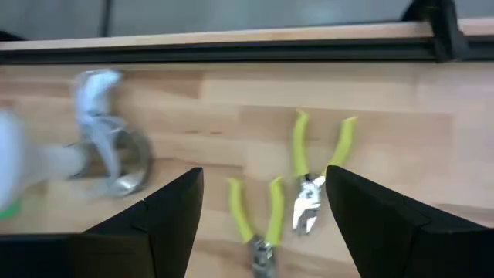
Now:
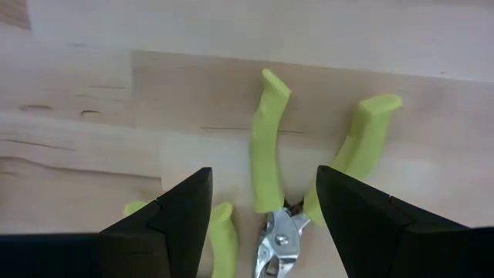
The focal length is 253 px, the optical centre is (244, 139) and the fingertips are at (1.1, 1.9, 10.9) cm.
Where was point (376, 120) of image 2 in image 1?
[347, 125]
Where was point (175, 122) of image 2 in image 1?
[255, 136]
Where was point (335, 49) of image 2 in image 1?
[328, 99]
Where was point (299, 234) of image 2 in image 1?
[319, 191]
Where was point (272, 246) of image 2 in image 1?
[304, 200]
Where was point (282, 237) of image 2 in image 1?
[309, 191]
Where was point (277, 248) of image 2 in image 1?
[307, 201]
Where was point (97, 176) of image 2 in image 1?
[211, 167]
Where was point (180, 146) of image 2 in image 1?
[255, 148]
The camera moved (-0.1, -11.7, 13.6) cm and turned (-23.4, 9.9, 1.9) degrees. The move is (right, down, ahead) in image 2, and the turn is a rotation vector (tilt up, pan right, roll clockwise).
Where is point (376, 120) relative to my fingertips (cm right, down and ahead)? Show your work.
In image 1: (347, 125)
Lens distortion: small
Corrected for the turn = (347, 125) rotated by (23.4, -9.9, -1.9) degrees = (305, 13)
Disparity in y = 13 - 120 = -107 px
Pixels from centre = 13 - 139 = -126 px
Depth = (focal length * move down - pixels from centre * move ahead) / disparity = (253 * (-11.7) - (-126) * 13.6) / (-107) = (-2960.1 - (-1713.6)) / (-107) = -1246.5 / (-107) = 11.6 cm
Right of the camera = (x - centre x) * depth / focal length = (376 - 244) * 11.6 / 253 = 6.1 cm
Down from the camera = (y - centre y) * depth / focal length = (120 - 139) * 11.6 / 253 = -0.9 cm
Offset = (right, down, depth) - fingertips = (6.1, -0.9, 11.6) - (1.1, 1.9, 10.9) = (5.0, -2.8, 0.7) cm
If I closed now, would that point be between the fingertips? no
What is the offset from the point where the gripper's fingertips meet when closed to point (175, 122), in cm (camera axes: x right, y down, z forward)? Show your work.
In image 1: (255, 136)
Lens distortion: small
Corrected for the turn = (255, 136) rotated by (23.4, -9.9, -1.9) degrees = (207, 26)
Disparity in y = 26 - 122 = -96 px
Pixels from centre = 26 - 139 = -113 px
Depth = (focal length * move down - pixels from centre * move ahead) / disparity = (253 * (-11.7) - (-113) * 13.6) / (-96) = (-2960.1 - (-1536.8)) / (-96) = -1423.3 / (-96) = 14.8 cm
Right of the camera = (x - centre x) * depth / focal length = (175 - 244) * 14.8 / 253 = -4.0 cm
Down from the camera = (y - centre y) * depth / focal length = (122 - 139) * 14.8 / 253 = -1.0 cm
Offset = (right, down, depth) - fingertips = (-4.0, -1.0, 14.8) - (1.1, 1.9, 10.9) = (-5.1, -2.9, 3.9) cm
If I closed now, would that point be between the fingertips? no
